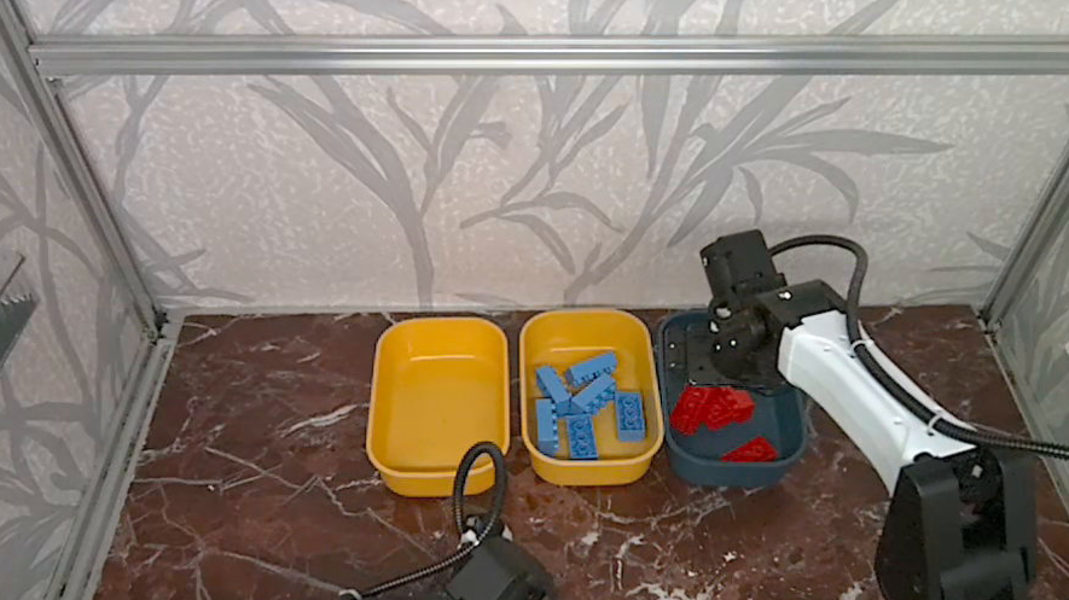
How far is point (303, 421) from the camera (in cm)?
111.4
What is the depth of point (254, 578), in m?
0.978
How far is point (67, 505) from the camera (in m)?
1.075
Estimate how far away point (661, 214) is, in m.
1.156
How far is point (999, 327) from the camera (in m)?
1.264
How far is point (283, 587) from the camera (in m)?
0.974
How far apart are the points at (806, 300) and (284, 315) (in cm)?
75.0
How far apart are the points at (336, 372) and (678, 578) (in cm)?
51.6
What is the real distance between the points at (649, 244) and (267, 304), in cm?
54.3
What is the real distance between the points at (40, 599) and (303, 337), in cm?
44.4
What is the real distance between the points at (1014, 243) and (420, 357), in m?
0.804
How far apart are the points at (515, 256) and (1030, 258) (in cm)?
67.8
